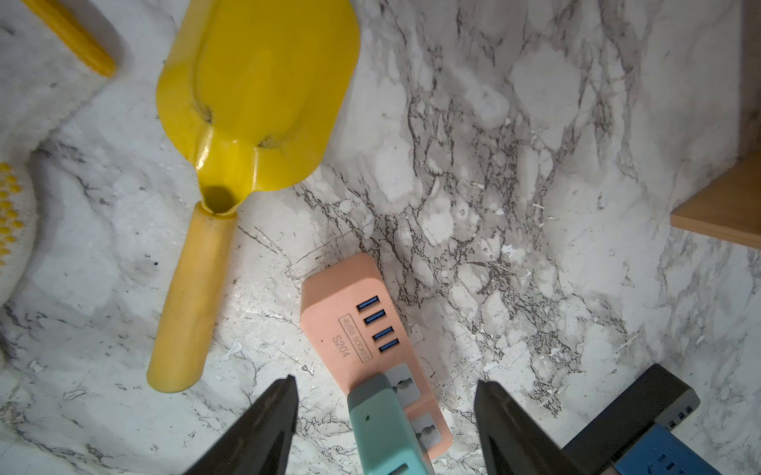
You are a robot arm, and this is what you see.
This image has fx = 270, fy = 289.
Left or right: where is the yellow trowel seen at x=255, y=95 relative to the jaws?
Left
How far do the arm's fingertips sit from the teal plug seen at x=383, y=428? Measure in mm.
Roughly 54 mm
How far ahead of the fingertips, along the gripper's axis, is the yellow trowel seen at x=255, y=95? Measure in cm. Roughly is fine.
Roughly 6 cm
